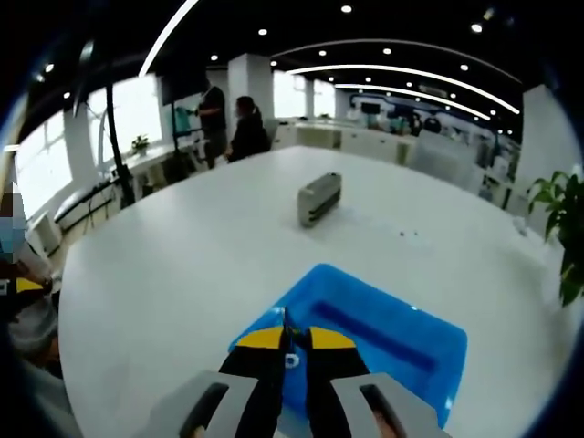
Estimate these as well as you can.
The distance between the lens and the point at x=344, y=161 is 2 ft.
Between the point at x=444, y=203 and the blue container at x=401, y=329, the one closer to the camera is the blue container at x=401, y=329.
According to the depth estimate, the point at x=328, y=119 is 15 ft from the camera.
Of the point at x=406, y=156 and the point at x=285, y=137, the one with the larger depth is the point at x=285, y=137.
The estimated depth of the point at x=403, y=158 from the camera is 7 ft.
